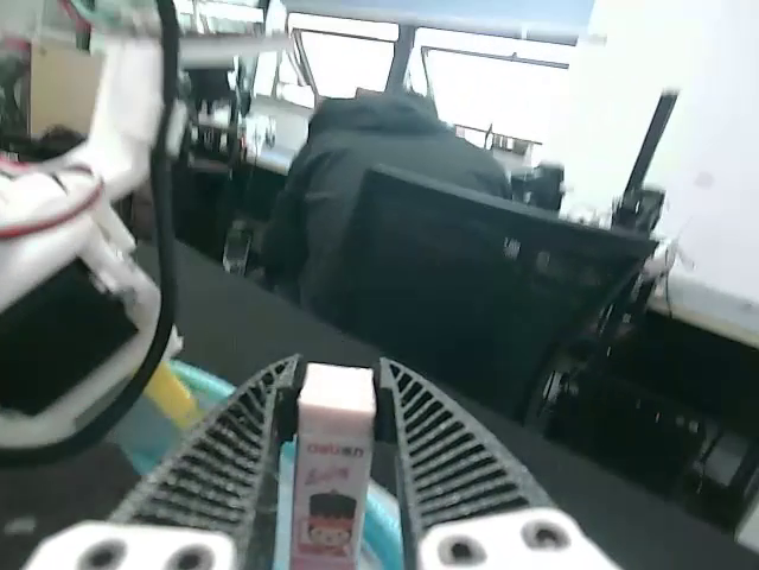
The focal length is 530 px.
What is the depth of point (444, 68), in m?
2.662
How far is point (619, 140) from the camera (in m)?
2.087
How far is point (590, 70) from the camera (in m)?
2.211
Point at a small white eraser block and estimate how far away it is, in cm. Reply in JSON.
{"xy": [333, 456], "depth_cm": 12.2}
